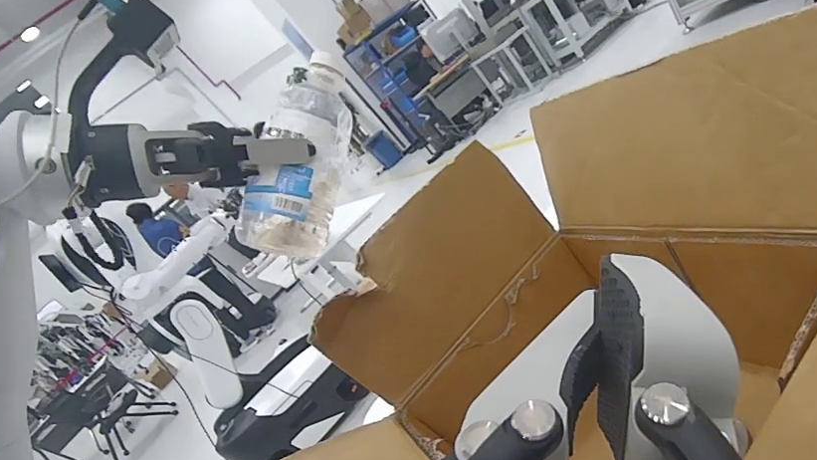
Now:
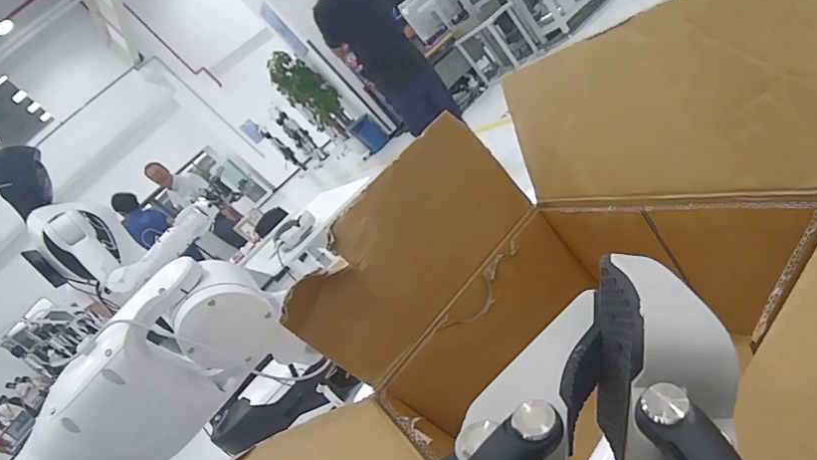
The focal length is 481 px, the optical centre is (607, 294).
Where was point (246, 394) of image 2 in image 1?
[252, 404]
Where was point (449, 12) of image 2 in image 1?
[466, 34]
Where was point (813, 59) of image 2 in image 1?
out of view
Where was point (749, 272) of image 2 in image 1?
[770, 305]
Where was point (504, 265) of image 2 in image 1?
[525, 289]
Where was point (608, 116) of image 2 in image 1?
[636, 150]
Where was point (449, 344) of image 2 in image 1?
[469, 365]
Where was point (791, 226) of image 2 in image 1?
out of view
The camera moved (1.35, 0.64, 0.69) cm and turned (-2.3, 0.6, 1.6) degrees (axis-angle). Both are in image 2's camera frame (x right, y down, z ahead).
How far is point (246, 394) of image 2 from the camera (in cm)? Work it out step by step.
In image 1: (252, 404)
Lens distortion: small
Corrected for the turn = (252, 404) rotated by (2.3, -0.6, -1.6) degrees = (250, 395)
Disparity in x = 250 - 246 = 4 px, too small to triangulate
Estimated depth: about 197.8 cm
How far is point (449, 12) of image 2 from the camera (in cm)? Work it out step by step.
In image 1: (466, 34)
Lens distortion: small
Corrected for the turn = (466, 34) rotated by (2.3, -0.6, -1.6) degrees = (450, 12)
Disparity in x = 450 - 449 = 1 px, too small to triangulate
Estimated depth: about 489.1 cm
